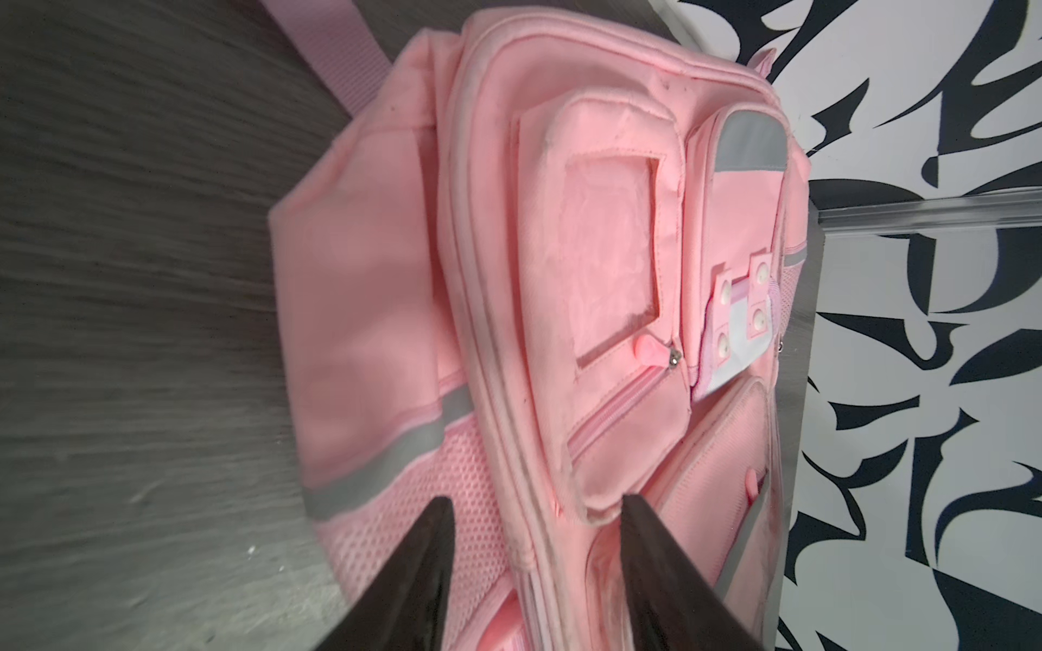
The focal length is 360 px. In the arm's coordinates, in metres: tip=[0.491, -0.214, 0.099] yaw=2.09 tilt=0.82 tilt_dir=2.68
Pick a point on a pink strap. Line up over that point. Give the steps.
Pink strap: at (323, 25)
Spot straight below the gripper: (504, 504)
Error right in the image ≈ -0.027 m
Error up in the image ≈ 0.142 m
Image right, in the arm's axes = (cos(yaw), sin(yaw)) = (cos(2.09), sin(2.09)) = (-0.496, 0.868)
Image up, in the arm's axes = (-sin(yaw), cos(yaw)) = (-0.868, -0.496)
Move = error right × image right + error up × image up = -0.027 × (-0.496, 0.868) + 0.142 × (-0.868, -0.496) = (-0.110, -0.094) m
Goal = tip + move = (0.491, -0.214) + (-0.110, -0.094) = (0.381, -0.308) m
Length of the move = √((-0.110)² + (-0.094)²) = 0.145 m
Lined up before the move (within 0.02 m)? 0.145 ≥ 0.02, so no
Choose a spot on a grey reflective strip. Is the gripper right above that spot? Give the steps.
Grey reflective strip: at (750, 147)
Spot straight below the gripper: (504, 504)
Error right in the image ≈ 0.159 m
Error up in the image ≈ 0.128 m
Image right, in the arm's axes = (cos(yaw), sin(yaw)) = (cos(2.09), sin(2.09)) = (-0.496, 0.868)
Image up, in the arm's axes = (-sin(yaw), cos(yaw)) = (-0.868, -0.496)
Move = error right × image right + error up × image up = 0.159 × (-0.496, 0.868) + 0.128 × (-0.868, -0.496) = (-0.190, 0.075) m
Goal = tip + move = (0.491, -0.214) + (-0.190, 0.075) = (0.301, -0.139) m
Length of the move = √((-0.190)² + 0.075²) = 0.204 m
Lined up (within 0.02 m)? 0.204 ≥ 0.02, so no
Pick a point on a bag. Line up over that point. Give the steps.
Bag: at (540, 236)
Spot straight below the gripper: (504, 504)
Error right in the image ≈ 0.011 m
Error up in the image ≈ 0.071 m
Image right, in the arm's axes = (cos(yaw), sin(yaw)) = (cos(2.09), sin(2.09)) = (-0.496, 0.868)
Image up, in the arm's axes = (-sin(yaw), cos(yaw)) = (-0.868, -0.496)
Move = error right × image right + error up × image up = 0.011 × (-0.496, 0.868) + 0.071 × (-0.868, -0.496) = (-0.067, -0.026) m
Goal = tip + move = (0.491, -0.214) + (-0.067, -0.026) = (0.424, -0.240) m
Length of the move = √((-0.067)² + (-0.026)²) = 0.072 m
Lined up before the move (within 0.02 m)? 0.072 ≥ 0.02, so no
